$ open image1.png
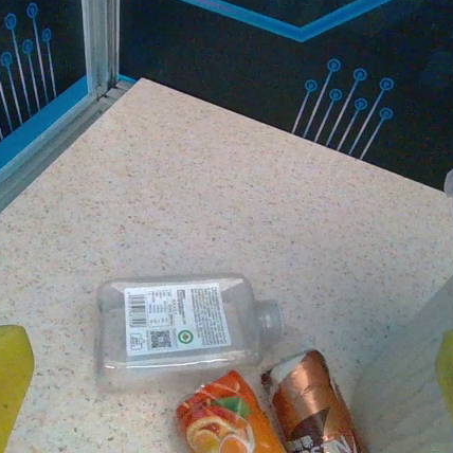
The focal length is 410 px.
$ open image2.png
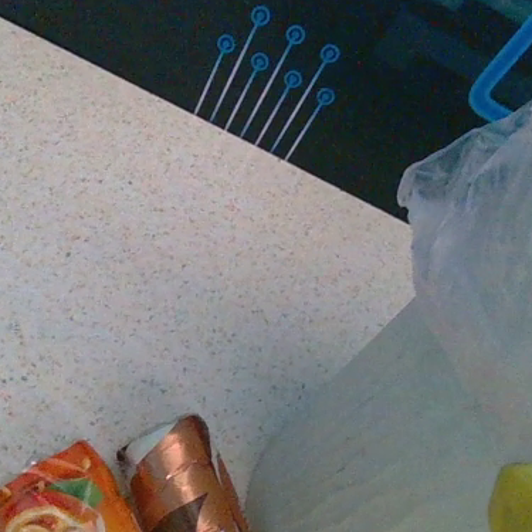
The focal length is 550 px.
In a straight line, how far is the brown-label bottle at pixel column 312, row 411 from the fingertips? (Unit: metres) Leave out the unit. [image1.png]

0.258

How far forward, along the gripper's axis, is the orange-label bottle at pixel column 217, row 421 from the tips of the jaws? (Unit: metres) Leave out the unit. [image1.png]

0.121

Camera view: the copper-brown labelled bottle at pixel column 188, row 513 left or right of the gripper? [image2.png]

left

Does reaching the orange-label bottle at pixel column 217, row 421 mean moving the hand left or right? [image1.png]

left

